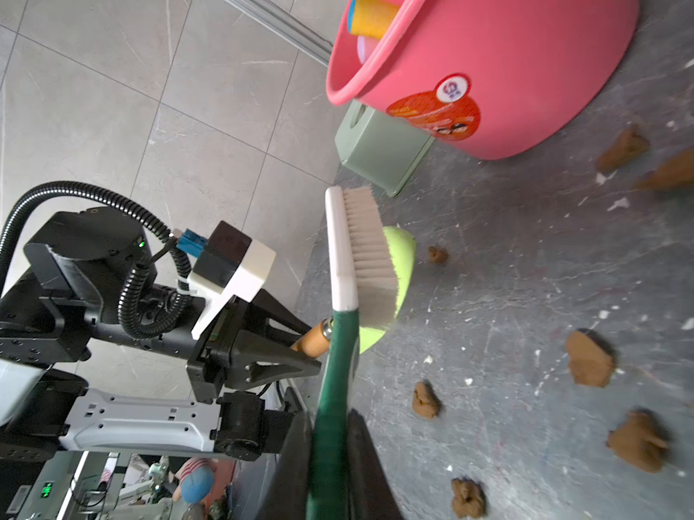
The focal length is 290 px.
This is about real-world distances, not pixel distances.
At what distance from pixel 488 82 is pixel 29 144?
0.83m

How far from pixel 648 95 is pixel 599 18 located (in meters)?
0.06

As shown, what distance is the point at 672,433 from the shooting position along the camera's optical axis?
0.531 ft

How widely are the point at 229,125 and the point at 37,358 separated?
2.002 ft

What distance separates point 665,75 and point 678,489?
0.24 m

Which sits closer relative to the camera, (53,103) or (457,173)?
(457,173)

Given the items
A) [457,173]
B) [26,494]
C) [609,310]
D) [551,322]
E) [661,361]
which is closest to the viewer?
[661,361]

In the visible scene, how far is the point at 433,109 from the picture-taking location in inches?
9.53

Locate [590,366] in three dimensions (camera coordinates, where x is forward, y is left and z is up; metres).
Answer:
(0.195, -0.157, -0.064)

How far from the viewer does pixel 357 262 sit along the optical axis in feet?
0.41

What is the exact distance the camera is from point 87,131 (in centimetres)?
59.8

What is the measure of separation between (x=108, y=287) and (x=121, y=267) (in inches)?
0.71

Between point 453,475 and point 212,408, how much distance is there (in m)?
0.37

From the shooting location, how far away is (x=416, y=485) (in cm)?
28.5

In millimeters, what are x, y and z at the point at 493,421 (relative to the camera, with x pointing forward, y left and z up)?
(241, -117, -122)

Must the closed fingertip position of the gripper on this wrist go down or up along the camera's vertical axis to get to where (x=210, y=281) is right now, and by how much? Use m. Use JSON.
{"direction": "up", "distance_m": 0.037}

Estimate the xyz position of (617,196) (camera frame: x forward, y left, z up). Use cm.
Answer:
(21.4, -18.9, 4.2)

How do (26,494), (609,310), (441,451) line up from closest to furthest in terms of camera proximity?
(609,310)
(441,451)
(26,494)

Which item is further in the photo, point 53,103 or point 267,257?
point 53,103

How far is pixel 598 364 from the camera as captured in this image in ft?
0.63

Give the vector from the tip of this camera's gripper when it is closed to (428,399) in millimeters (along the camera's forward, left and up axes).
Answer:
(197, -84, -78)

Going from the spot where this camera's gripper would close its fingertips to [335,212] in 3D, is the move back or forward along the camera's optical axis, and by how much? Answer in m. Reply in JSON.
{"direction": "forward", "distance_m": 0.051}

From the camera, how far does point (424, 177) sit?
1.372ft

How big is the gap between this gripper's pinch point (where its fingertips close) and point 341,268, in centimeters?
5.3

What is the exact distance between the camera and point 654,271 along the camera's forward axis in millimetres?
186

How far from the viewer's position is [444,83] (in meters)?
0.22

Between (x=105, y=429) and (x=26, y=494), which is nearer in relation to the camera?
(x=105, y=429)
